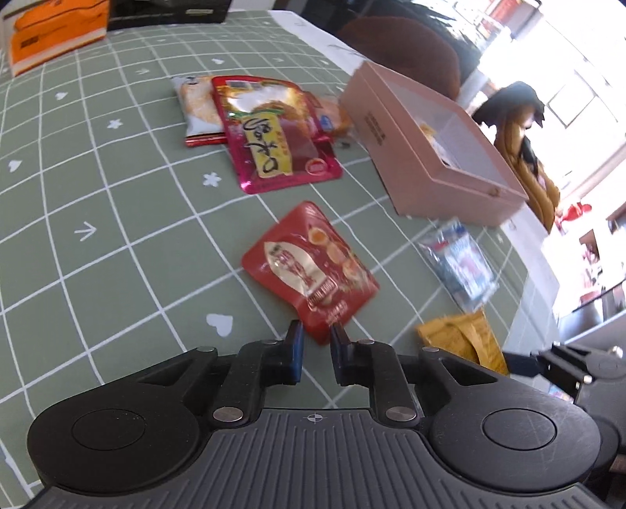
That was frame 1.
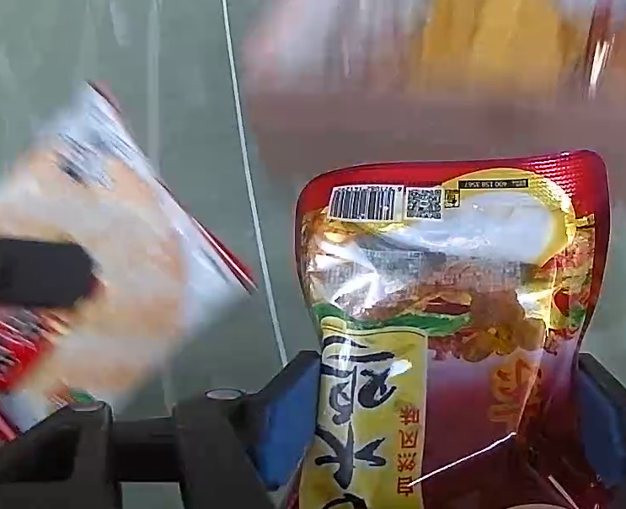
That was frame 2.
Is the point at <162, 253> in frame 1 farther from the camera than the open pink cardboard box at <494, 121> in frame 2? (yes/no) No.
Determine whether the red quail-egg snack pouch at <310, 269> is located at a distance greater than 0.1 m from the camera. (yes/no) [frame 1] Yes.
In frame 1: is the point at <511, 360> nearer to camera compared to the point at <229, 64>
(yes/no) Yes.
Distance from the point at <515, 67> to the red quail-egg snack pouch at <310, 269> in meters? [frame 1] 3.916 m.
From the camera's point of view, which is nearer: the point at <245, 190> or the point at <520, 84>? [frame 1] The point at <245, 190>.
